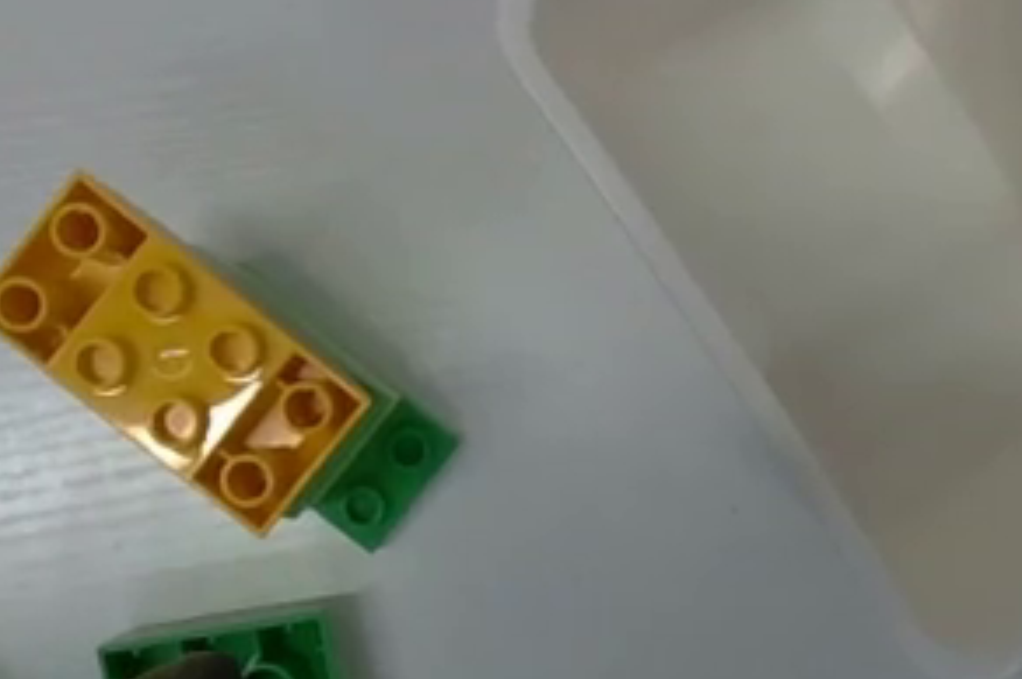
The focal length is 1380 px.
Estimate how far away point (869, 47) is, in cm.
31.0
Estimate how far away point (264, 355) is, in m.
0.24
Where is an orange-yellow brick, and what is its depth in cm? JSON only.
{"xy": [183, 351], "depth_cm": 23.8}
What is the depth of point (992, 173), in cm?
31.4
